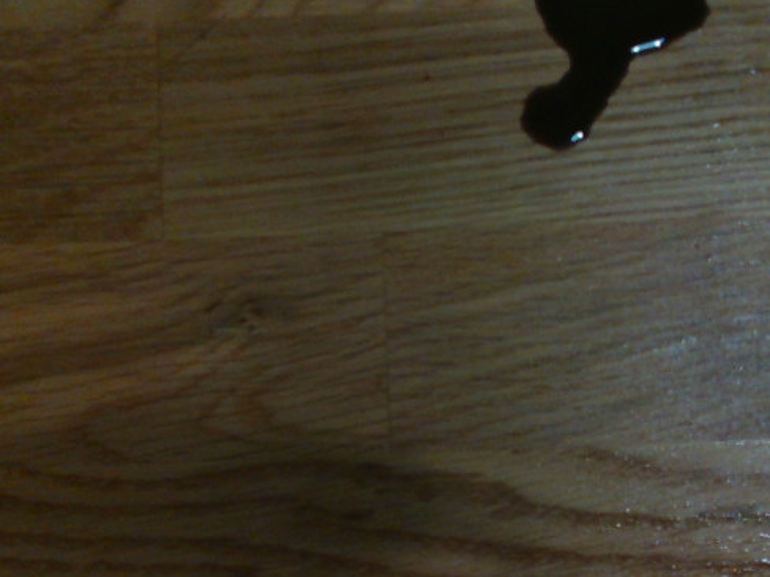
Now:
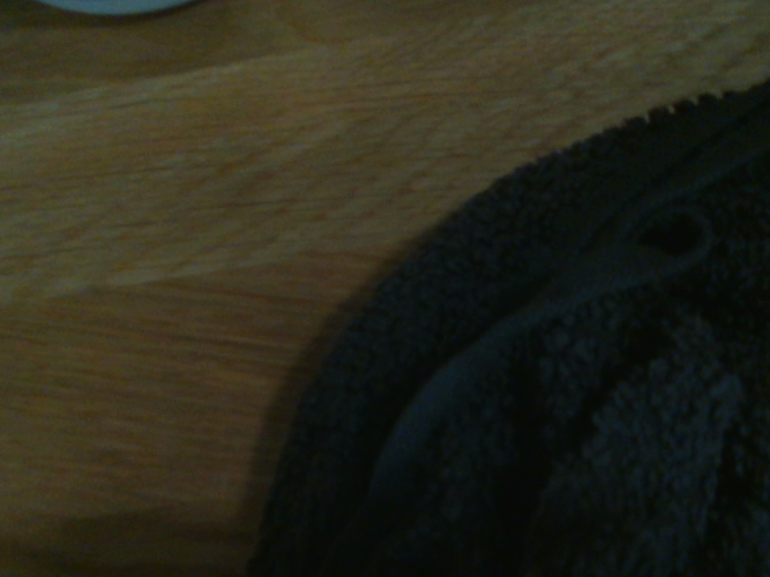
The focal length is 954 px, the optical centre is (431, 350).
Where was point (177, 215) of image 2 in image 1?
out of view
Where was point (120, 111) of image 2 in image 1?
out of view
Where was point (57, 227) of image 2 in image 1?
out of view
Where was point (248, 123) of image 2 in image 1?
out of view
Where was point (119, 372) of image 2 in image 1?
out of view
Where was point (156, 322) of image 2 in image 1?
out of view
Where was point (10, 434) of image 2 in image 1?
out of view
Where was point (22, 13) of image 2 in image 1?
out of view
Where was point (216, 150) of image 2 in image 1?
out of view
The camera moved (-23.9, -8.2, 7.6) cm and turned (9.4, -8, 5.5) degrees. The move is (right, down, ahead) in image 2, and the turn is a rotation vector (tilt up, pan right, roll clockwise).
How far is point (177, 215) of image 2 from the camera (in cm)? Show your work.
Match in image 1: out of view, so can't triangulate
Estimated depth ≈ 22.7 cm
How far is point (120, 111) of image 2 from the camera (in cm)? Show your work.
Match in image 1: out of view, so can't triangulate
Estimated depth ≈ 23.6 cm
